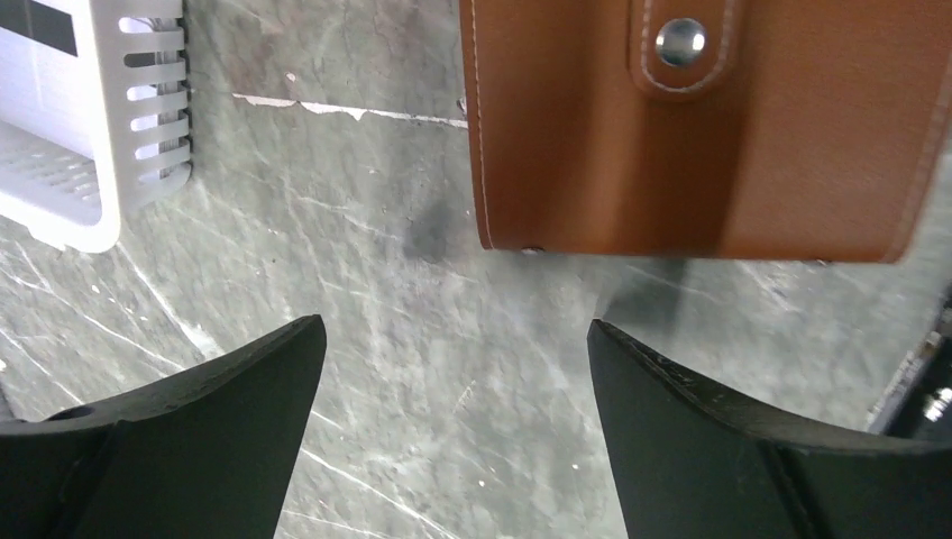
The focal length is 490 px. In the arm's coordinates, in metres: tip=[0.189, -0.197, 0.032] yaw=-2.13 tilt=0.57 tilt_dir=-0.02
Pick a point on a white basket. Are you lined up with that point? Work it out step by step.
White basket: pixel (93, 118)
Going straight down, the gripper lands at: (478, 297)
Gap right in the picture ≈ -0.098 m
Gap up in the picture ≈ 0.061 m
Picture right, in the arm's axes = (cos(yaw), sin(yaw)) = (cos(-2.13), sin(-2.13)) = (-0.531, -0.848)
Picture up, in the arm's axes = (-sin(yaw), cos(yaw)) = (0.848, -0.531)
Move = gap right × picture right + gap up × picture up = -0.098 × (-0.531, -0.848) + 0.061 × (0.848, -0.531) = (0.104, 0.051) m
Goal = tip + move = (0.189, -0.197) + (0.104, 0.051) = (0.293, -0.146) m
Distance to move = √(0.104² + 0.051²) = 0.116 m
Lined up (within 0.02 m)? 0.116 ≥ 0.02, so no
